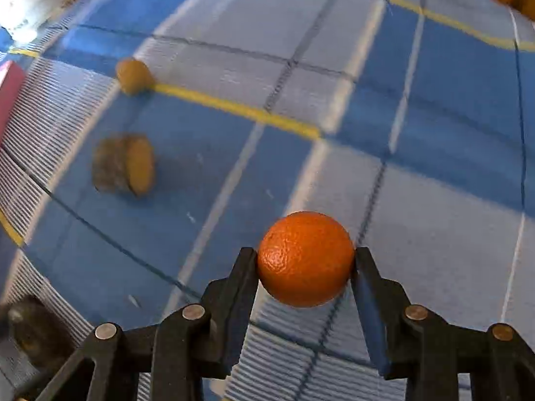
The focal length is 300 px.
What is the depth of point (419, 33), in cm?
20.8
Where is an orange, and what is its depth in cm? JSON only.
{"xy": [306, 251], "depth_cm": 10.3}
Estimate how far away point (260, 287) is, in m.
0.138
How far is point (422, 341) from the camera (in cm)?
6.5
